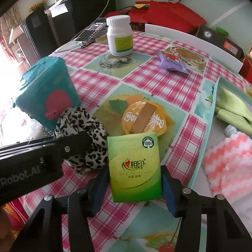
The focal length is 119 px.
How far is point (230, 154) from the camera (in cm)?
10.9
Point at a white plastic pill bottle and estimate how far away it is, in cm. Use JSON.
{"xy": [119, 36], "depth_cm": 18.3}
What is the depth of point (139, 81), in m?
0.187
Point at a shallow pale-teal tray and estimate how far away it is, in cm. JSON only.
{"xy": [211, 108], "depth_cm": 13.5}
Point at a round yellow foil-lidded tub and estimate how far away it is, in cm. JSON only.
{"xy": [143, 118], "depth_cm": 13.2}
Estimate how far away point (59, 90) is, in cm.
11.9
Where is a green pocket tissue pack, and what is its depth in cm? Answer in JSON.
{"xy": [136, 168], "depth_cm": 10.0}
